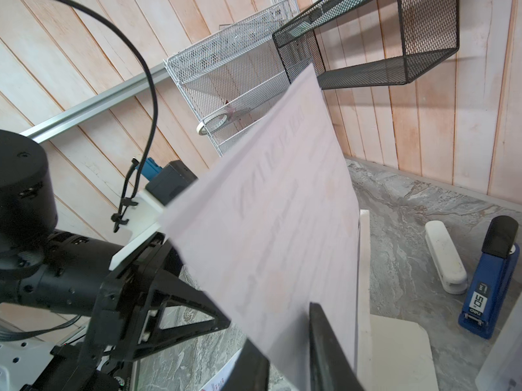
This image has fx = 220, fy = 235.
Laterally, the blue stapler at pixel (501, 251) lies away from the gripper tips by 272 millimetres to the right.
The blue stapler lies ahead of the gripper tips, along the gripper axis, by 163 millimetres.
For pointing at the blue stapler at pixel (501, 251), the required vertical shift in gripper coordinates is down.
